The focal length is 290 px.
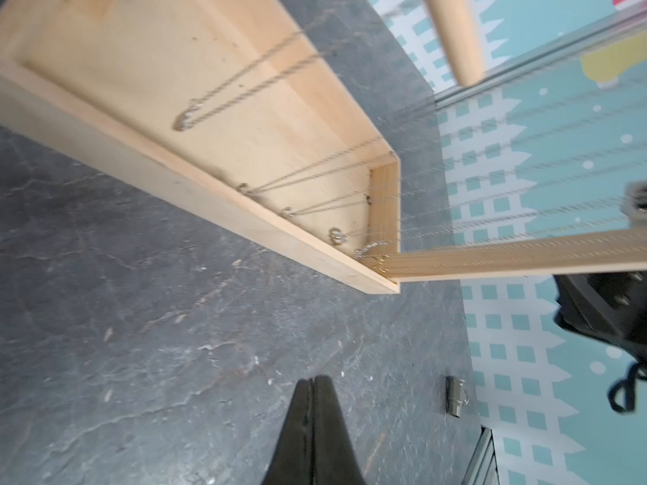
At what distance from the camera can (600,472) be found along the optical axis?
22.42 inches

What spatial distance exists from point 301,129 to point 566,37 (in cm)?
67.7

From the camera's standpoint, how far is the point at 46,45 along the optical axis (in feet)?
0.390

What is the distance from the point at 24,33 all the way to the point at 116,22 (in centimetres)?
6.7

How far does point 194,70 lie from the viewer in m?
0.177

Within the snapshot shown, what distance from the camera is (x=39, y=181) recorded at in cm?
11.4

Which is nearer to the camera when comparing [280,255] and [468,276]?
[280,255]

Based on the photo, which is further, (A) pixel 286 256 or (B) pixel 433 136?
(B) pixel 433 136

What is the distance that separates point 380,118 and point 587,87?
496 mm

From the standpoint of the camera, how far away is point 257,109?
0.218 metres

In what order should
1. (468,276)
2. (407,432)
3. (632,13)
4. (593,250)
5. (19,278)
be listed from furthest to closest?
(632,13) → (407,432) → (468,276) → (593,250) → (19,278)

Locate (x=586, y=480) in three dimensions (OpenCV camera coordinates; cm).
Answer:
(48.7, 41.4, 58.0)

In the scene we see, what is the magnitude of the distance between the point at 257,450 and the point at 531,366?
664mm

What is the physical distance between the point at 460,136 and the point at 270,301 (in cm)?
71.6

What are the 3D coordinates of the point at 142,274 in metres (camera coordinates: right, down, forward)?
(-0.092, 0.015, 0.142)

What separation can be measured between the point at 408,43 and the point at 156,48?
55.7 centimetres

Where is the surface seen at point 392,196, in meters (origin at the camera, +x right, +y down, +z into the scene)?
(0.078, -0.050, 0.335)

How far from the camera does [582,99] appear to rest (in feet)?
1.986

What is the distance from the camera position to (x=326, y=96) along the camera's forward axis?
260 mm

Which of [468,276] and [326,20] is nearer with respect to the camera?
[468,276]

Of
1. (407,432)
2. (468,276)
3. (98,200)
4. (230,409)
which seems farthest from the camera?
(407,432)

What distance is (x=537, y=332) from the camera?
631mm

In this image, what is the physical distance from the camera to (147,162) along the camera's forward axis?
12.4cm
